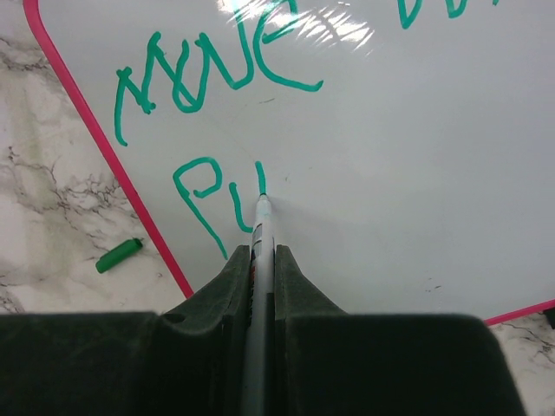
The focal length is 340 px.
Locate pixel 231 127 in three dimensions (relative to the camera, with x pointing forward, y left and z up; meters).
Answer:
(0.165, 0.023, 0.040)

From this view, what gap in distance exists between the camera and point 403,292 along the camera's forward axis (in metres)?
0.216

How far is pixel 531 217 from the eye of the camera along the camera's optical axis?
0.199 meters

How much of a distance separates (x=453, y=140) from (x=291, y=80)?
0.295 ft

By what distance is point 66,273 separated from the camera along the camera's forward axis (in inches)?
12.02

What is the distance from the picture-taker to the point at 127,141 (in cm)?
16.5

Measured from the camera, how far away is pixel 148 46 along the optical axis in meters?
0.148

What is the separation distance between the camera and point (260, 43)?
0.151 metres

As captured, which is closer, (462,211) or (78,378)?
(78,378)

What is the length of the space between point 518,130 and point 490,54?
4.4 cm

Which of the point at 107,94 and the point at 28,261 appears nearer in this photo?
the point at 107,94

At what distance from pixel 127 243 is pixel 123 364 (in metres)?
0.285

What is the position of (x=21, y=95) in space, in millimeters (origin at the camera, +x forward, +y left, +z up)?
(336, 259, 114)

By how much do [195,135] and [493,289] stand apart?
208mm

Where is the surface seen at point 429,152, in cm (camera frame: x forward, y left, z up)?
(17.8, -7.9, 3.0)

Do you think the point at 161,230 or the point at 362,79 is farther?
the point at 161,230

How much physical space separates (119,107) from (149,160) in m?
0.028

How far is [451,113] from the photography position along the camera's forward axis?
0.557 ft

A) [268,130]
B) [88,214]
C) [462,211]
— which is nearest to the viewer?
[268,130]

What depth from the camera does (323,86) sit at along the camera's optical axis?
16.0 cm

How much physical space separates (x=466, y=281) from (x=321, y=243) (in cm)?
10.0

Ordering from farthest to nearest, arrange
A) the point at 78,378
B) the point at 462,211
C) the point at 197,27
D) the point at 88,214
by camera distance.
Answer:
the point at 88,214
the point at 462,211
the point at 197,27
the point at 78,378

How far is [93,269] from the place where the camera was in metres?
0.303
